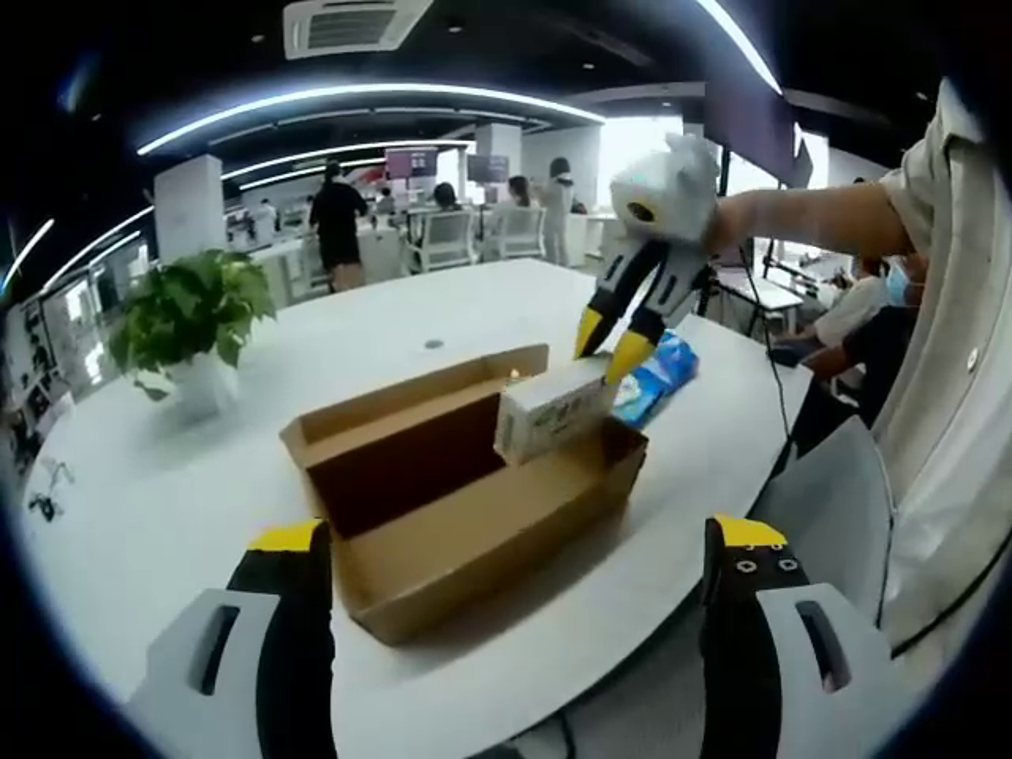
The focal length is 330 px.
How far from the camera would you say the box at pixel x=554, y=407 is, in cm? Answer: 23.4 centimetres
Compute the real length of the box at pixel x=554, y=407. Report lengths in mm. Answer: 96 millimetres
